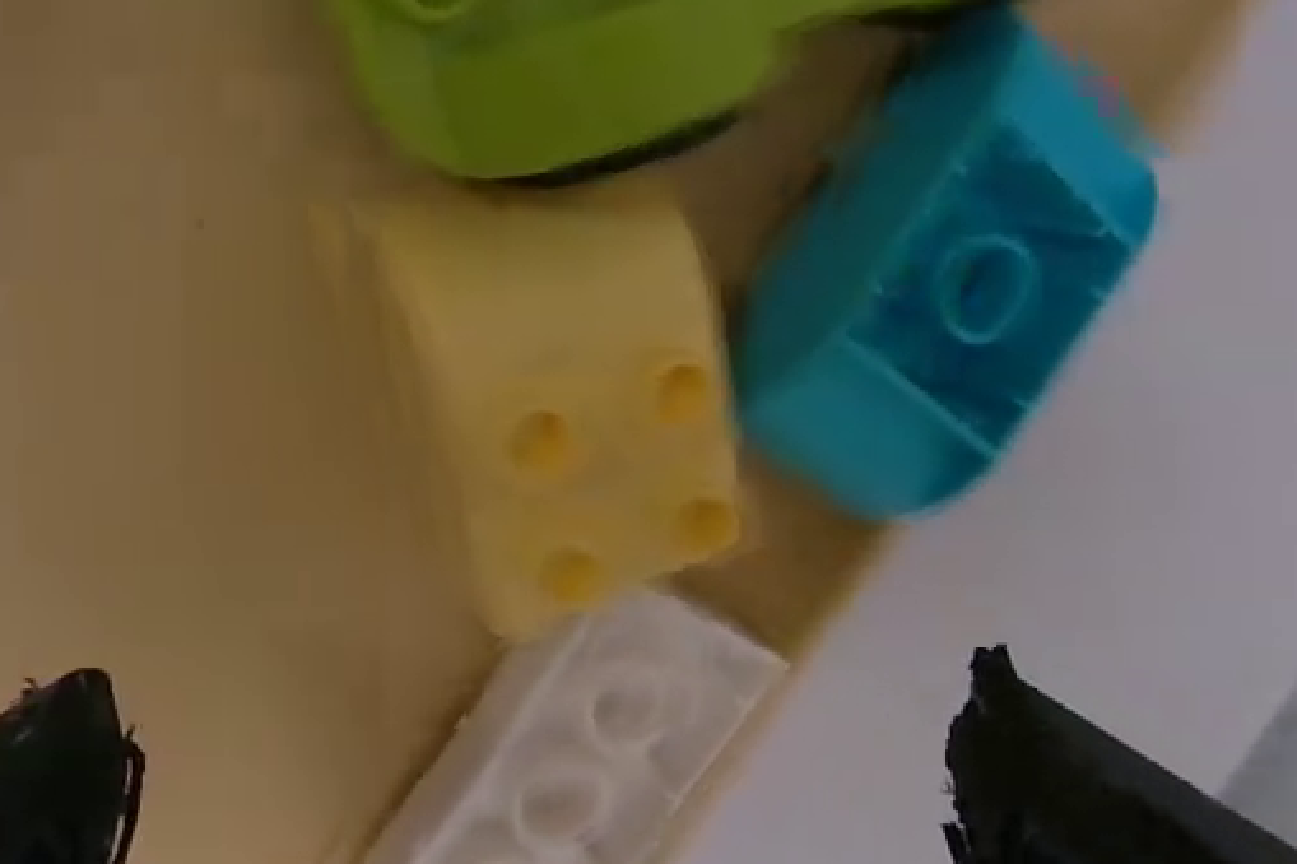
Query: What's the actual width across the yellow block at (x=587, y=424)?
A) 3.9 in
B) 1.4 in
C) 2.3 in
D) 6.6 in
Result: B
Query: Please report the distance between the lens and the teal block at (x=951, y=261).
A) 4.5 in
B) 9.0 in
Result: A
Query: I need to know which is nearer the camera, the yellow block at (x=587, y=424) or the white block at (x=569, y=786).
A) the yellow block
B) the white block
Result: A
